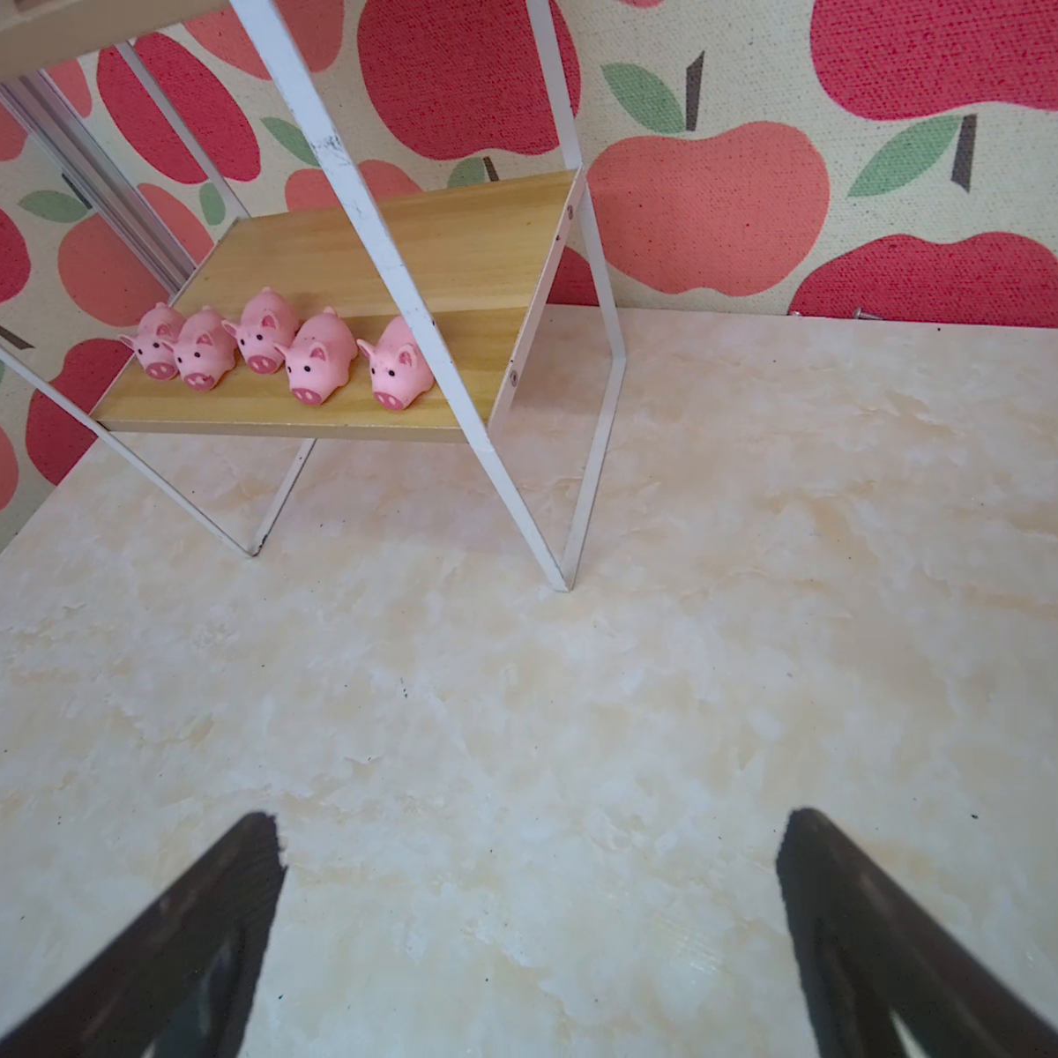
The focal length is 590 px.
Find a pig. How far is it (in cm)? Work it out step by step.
Pixel: (264, 328)
Opposite edges: (240, 354), (294, 308)
Span in the image = √((294 - 240)² + (354 - 308)²) = 71 px
Actual span ≈ 4.0 cm
Depth = focal length × actual span / span in the image = 590 × 4.0 / 71 = 33.2 cm
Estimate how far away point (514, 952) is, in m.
0.306
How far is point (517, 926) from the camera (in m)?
0.312
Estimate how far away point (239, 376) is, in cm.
36.2
